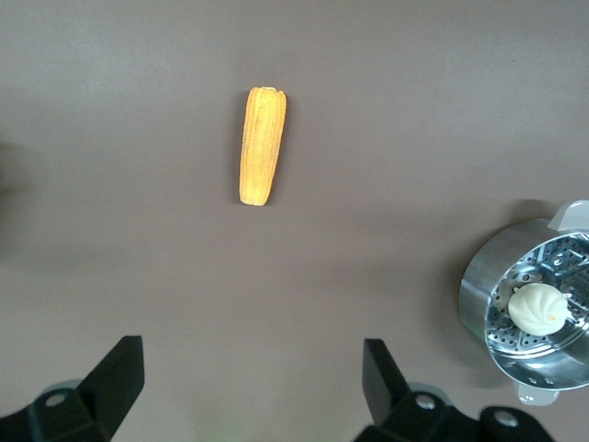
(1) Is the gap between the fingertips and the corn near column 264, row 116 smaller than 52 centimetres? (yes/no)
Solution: yes
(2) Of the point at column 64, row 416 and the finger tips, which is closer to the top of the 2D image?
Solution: the finger tips
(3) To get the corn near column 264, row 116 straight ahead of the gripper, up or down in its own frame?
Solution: up
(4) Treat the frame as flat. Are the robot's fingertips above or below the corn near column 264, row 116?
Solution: below
